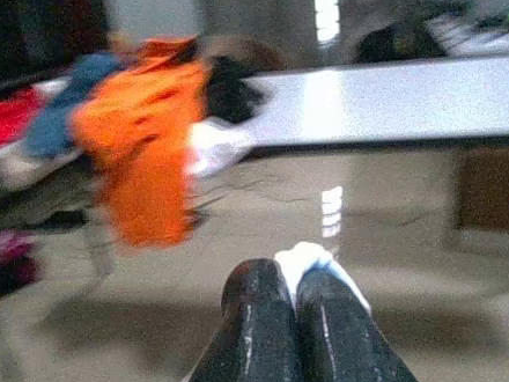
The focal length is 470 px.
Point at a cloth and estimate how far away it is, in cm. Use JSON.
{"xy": [139, 115], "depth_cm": 82.0}
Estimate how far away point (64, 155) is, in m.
0.858
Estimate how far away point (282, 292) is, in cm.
8.4
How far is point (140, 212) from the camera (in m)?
0.859
